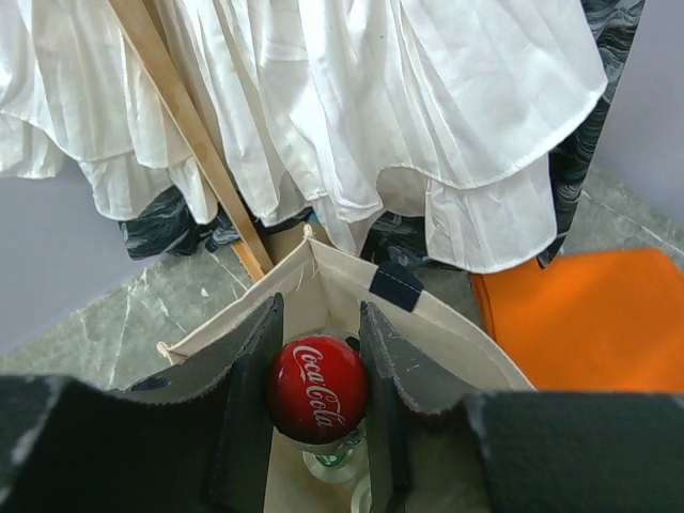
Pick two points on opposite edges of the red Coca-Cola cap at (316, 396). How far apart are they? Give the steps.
Real size ≈ 2.8 cm
Endpoints: (316, 336), (316, 444)
Apparent size = 444 - 336 = 108 px
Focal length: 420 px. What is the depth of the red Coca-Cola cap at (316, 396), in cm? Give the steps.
Depth = focal length * real size / apparent size = 420 * 2.8 / 108 = 10.9 cm
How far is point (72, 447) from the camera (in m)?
0.031
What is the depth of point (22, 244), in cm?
48.0
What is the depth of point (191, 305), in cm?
58.6
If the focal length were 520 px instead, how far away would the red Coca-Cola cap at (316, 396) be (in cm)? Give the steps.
Depth = focal length * real size / apparent size = 520 * 2.8 / 108 = 13.5 cm
